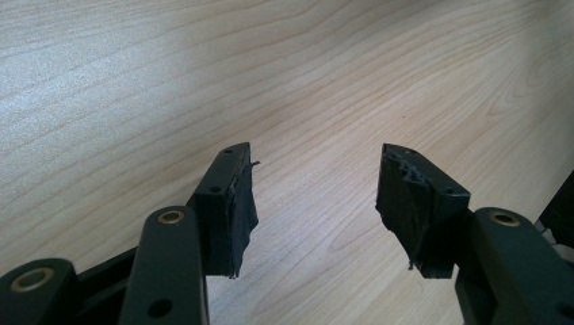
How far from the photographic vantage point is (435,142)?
0.203 m

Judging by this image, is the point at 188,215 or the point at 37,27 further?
the point at 37,27

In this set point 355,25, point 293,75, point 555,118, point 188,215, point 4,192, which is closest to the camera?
point 188,215

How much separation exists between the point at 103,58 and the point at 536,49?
1.194ft

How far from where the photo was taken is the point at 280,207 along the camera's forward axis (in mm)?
143

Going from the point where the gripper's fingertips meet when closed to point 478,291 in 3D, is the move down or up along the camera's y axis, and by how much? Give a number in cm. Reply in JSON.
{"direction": "down", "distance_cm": 2.8}

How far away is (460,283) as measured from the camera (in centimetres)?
7.3

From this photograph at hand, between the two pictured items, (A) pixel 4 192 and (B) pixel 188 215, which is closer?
(B) pixel 188 215

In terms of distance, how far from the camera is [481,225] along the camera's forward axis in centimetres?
6.8

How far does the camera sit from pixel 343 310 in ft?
0.532

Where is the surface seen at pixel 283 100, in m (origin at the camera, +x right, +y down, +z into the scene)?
(-0.002, -0.030, 0.143)

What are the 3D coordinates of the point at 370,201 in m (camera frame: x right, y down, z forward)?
(0.049, 0.022, 0.172)

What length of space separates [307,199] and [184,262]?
0.321ft

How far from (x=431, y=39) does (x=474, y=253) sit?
17.8 cm

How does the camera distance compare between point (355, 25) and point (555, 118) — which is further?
point (555, 118)

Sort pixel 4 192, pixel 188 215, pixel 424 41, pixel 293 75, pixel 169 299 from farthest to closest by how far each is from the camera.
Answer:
pixel 424 41 > pixel 293 75 > pixel 4 192 > pixel 188 215 > pixel 169 299

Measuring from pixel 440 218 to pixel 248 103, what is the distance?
0.092 meters

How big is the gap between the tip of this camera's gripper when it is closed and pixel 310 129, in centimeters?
4.4

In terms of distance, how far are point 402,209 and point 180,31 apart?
0.108m

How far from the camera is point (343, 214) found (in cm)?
16.2

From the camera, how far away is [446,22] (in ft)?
0.688

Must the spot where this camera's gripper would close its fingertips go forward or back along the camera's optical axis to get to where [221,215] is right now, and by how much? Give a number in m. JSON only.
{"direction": "back", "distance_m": 0.036}

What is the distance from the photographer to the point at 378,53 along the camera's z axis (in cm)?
17.5

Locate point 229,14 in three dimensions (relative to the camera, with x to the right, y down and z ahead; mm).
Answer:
(-26, -66, 130)

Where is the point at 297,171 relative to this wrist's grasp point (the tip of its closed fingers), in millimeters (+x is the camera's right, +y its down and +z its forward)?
(-5, 2, 36)

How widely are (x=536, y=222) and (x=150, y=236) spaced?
0.377m

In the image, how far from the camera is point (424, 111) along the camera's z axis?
19.7 cm
